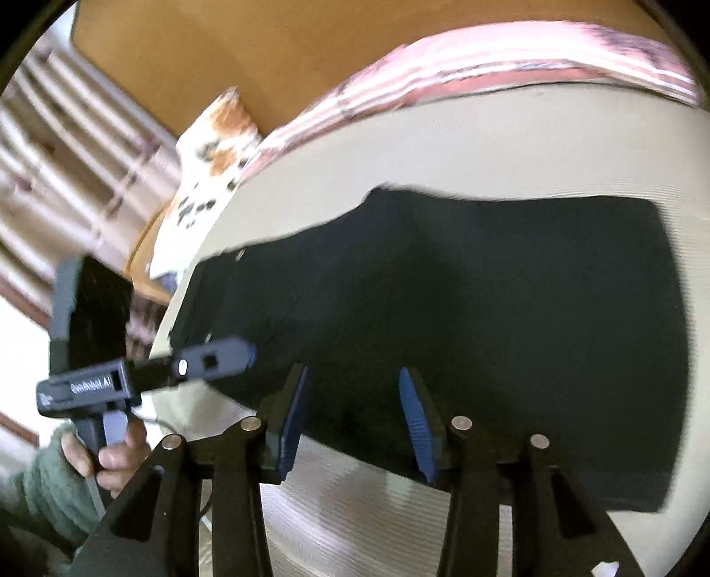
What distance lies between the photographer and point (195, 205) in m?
0.721

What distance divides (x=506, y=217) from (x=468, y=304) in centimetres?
8.2

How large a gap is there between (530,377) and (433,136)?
1.002 ft

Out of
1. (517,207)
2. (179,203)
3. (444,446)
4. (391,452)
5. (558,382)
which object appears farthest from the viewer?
(179,203)

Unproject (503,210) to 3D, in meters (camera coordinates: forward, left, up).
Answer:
(0.190, -0.124, 0.072)

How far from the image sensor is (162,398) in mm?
369

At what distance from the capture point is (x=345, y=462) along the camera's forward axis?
0.543ft

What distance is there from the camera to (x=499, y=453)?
0.213 feet

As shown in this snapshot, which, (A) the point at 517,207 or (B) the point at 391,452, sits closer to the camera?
(B) the point at 391,452

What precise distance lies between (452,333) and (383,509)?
12.6 cm

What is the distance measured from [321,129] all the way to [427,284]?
45.3 cm

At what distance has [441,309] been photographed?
0.604 feet

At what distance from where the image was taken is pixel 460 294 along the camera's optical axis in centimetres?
18.1

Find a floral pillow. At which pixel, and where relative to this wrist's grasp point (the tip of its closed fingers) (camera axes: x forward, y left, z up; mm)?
(207, 163), offset (636, 497, 502)

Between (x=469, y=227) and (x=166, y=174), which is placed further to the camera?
(x=166, y=174)

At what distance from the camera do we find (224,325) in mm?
321

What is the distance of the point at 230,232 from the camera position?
522mm

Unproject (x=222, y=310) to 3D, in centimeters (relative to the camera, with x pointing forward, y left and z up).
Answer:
(34.1, 17.5, -1.6)
